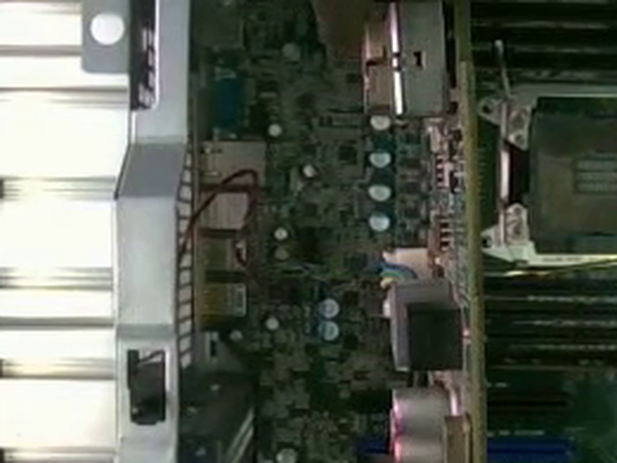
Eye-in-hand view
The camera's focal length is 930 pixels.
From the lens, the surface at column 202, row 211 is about 36.6 cm away.
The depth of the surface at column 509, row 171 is 38.5 cm.
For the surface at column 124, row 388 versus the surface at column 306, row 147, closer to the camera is the surface at column 124, row 388.
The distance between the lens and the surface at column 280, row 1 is 39.4 cm.
